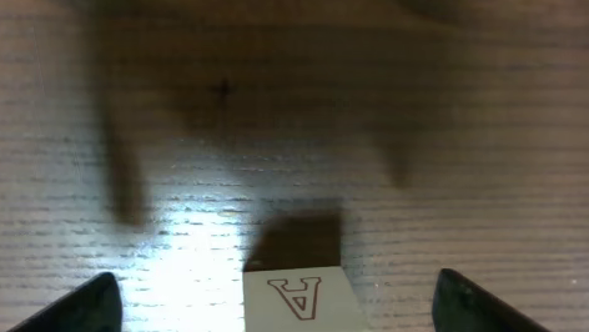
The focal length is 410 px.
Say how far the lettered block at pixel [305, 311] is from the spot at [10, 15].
approx. 10cm

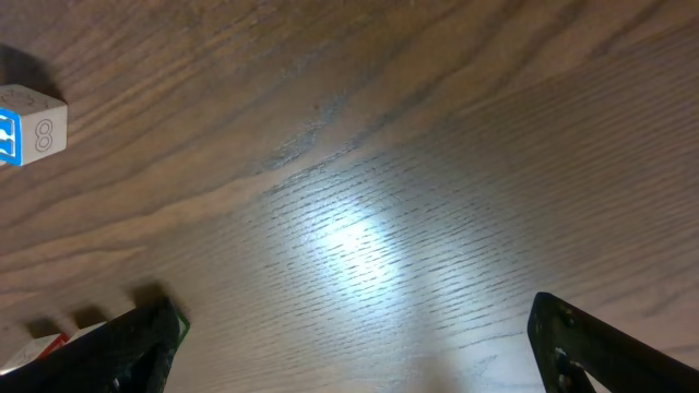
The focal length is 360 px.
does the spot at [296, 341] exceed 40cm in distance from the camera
no

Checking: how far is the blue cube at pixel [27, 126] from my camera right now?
approx. 18cm

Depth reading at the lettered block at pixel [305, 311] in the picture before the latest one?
approx. 10cm

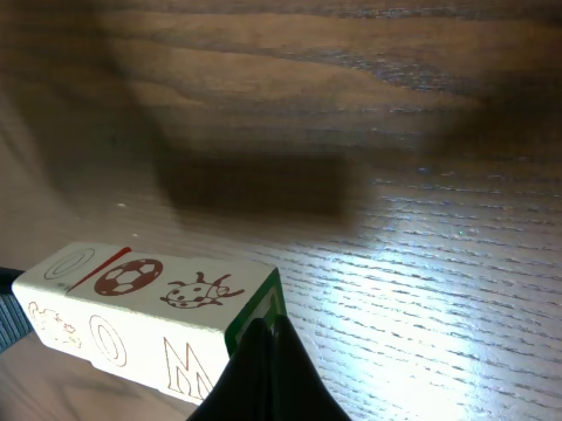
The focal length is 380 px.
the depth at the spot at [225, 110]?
approx. 15cm

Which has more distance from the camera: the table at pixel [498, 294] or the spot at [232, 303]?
the table at pixel [498, 294]

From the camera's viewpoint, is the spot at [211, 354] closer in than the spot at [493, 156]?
yes

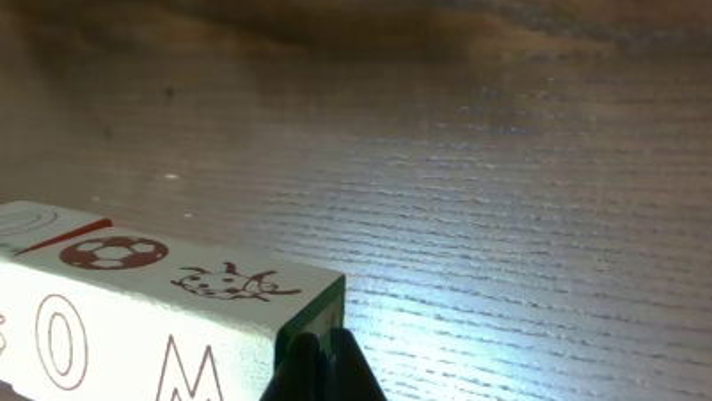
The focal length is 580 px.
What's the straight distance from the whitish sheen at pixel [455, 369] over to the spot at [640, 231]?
approx. 8cm

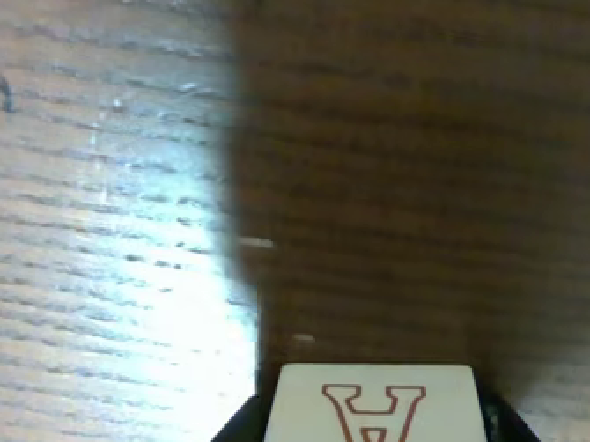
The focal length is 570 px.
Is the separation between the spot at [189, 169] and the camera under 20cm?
yes

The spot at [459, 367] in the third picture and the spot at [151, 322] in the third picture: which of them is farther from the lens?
the spot at [459, 367] in the third picture

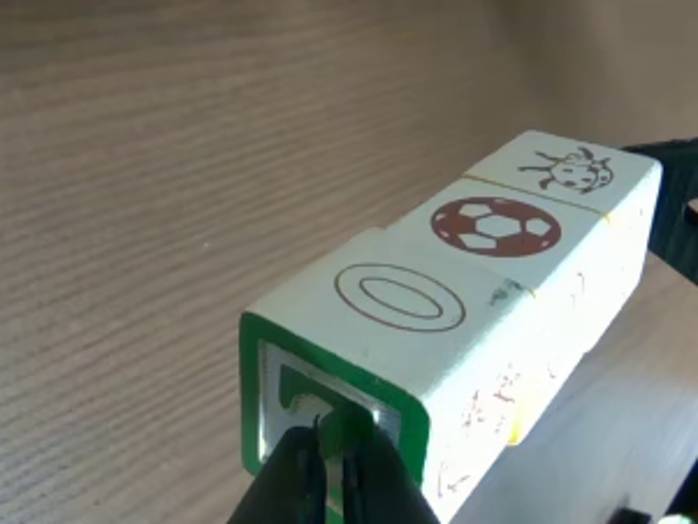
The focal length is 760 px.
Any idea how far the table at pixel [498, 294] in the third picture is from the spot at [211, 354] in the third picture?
approx. 9cm

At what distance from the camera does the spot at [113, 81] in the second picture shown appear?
approx. 19cm

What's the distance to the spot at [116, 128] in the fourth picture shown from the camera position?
approx. 24cm

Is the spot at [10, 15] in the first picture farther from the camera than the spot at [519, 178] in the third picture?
no

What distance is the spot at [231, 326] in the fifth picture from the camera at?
approx. 9cm

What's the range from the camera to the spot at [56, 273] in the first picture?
approx. 11cm

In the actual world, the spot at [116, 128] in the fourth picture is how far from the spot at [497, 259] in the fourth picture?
approx. 17cm

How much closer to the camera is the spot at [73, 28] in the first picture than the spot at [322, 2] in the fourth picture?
11cm

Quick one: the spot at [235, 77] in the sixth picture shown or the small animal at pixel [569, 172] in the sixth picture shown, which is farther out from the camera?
the spot at [235, 77] in the sixth picture shown

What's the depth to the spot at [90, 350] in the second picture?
approx. 7cm

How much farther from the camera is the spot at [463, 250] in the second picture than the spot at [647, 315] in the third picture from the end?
4cm

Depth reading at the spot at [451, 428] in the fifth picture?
approx. 8cm

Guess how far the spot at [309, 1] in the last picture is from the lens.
approx. 27cm

